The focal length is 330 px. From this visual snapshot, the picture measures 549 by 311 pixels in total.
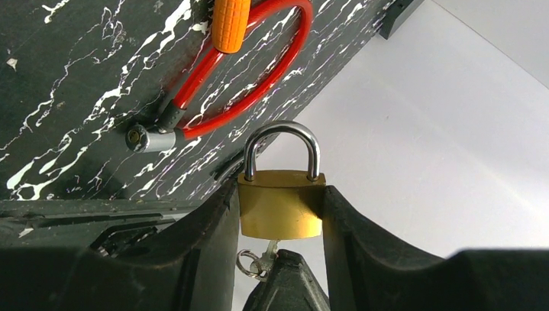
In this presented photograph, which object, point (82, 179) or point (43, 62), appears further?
point (82, 179)

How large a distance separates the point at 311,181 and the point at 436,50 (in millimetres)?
774

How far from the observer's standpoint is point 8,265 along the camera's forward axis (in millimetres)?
34

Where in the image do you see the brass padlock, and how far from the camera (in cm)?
(279, 208), 14.0 cm

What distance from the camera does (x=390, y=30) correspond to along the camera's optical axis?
0.73 metres

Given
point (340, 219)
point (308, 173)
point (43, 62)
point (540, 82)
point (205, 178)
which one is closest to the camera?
point (340, 219)

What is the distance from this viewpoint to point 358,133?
760 millimetres

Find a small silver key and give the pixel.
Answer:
[271, 251]

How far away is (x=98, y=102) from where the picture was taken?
23.7cm

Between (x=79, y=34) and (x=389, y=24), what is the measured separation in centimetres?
67.9

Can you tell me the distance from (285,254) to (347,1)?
0.42m

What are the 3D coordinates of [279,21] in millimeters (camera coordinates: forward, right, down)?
(354, 6, -145)

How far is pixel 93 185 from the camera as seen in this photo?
0.31 meters

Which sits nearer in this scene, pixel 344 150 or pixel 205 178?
pixel 205 178

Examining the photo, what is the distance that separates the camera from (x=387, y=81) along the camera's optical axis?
2.525 ft

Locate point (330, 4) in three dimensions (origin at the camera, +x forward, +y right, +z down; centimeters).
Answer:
(42.7, 7.4, -19.7)

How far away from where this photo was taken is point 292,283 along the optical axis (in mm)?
159

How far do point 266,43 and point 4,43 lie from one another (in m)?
0.25

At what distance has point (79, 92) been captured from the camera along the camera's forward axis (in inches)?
8.55
